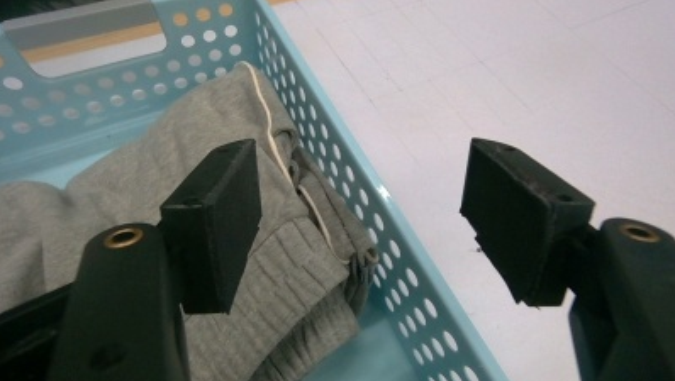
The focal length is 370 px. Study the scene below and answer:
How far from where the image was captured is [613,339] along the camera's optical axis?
0.062 meters

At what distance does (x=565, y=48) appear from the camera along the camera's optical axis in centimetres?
36.1

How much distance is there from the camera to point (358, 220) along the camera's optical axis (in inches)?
7.58

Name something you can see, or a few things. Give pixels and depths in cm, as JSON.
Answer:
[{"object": "folded grey garment", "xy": [138, 207], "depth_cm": 20.8}, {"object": "thin pale drawstring", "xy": [275, 148], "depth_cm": 21.6}]

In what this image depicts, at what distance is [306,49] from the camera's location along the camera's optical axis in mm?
338

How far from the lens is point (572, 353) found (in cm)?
21.8

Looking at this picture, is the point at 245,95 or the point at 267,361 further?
the point at 245,95

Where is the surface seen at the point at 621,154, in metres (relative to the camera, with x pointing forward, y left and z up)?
(0.295, -0.233, 0.029)

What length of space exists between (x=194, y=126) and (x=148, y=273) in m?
0.174

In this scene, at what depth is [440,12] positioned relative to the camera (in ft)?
1.236

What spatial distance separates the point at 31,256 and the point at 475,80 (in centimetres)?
33.8

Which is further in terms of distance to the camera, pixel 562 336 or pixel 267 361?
pixel 562 336

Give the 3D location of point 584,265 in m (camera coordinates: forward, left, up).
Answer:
(0.075, -0.051, -0.015)

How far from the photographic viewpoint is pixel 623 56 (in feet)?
1.176

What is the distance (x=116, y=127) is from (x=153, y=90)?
4.1 centimetres

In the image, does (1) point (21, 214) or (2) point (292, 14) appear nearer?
(1) point (21, 214)

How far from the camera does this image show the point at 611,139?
0.303 metres

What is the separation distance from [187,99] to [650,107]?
0.389 meters
